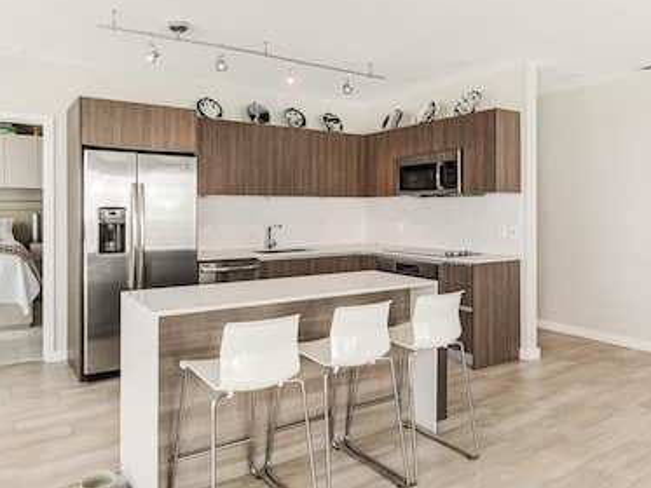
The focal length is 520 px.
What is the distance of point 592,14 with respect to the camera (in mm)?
3675

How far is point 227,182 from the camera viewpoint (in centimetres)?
510

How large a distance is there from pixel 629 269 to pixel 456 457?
137 inches

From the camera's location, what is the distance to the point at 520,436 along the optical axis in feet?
10.8

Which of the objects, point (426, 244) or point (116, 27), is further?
point (426, 244)

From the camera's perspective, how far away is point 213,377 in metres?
2.18

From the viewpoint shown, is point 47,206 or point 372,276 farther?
point 47,206

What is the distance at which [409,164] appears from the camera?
18.2ft

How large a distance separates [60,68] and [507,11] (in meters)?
3.60

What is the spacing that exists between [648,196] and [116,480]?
5197mm

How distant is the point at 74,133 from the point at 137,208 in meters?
0.81

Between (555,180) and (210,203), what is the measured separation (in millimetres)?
3794

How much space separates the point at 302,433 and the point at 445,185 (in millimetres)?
3024

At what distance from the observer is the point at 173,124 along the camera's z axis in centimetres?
423

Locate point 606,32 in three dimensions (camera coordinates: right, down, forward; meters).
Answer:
(2.06, -1.59, 4.04)

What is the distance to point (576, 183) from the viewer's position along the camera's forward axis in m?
5.82

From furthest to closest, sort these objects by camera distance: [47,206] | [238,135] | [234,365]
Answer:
[238,135] > [47,206] > [234,365]

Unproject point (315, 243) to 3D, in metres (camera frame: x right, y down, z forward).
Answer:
(-0.15, -0.02, 6.22)

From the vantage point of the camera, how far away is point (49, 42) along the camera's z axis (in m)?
3.73

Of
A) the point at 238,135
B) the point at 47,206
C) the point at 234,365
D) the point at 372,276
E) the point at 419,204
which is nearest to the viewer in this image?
the point at 234,365

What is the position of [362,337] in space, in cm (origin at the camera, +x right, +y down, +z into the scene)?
(16, 45, 257)

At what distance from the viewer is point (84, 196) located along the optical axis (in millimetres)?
3833
